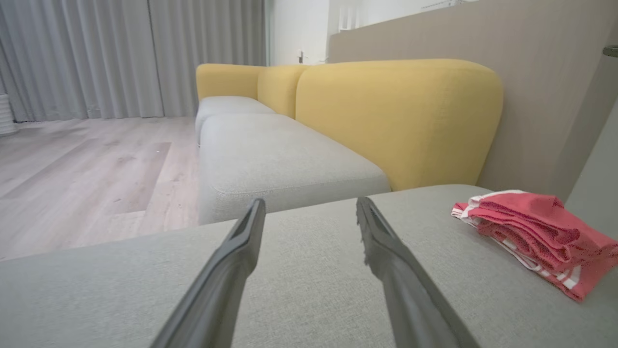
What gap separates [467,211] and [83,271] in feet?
1.778

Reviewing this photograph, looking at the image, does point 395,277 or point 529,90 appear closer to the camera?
point 395,277

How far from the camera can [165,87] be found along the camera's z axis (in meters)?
3.065

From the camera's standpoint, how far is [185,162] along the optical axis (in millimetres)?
1647

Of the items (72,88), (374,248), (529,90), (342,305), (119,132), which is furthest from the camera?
(72,88)

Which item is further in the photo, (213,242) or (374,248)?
(213,242)

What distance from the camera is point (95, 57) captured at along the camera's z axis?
2.648m

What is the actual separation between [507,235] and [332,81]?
99.0 cm

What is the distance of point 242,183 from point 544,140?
865mm

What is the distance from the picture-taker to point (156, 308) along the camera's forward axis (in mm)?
230

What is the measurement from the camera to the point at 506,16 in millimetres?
700

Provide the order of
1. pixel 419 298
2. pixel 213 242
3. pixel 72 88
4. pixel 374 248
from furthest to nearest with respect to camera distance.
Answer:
pixel 72 88 → pixel 213 242 → pixel 374 248 → pixel 419 298

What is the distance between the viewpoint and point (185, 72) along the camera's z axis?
309.0cm

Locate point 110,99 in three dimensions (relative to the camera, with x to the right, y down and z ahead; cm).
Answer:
(-250.1, -108.1, 287.1)

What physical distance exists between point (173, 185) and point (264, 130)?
67.2 centimetres

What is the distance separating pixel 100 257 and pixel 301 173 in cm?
45.7

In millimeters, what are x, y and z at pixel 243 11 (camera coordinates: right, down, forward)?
(-879, -2302, 3063)

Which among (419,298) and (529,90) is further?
(529,90)

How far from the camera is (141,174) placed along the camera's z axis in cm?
141.9

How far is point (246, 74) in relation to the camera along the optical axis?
8.345ft

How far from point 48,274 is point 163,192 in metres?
1.065

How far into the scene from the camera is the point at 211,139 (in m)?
0.951

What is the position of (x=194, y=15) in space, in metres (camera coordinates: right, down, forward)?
(-1.446, -2.131, 2.879)
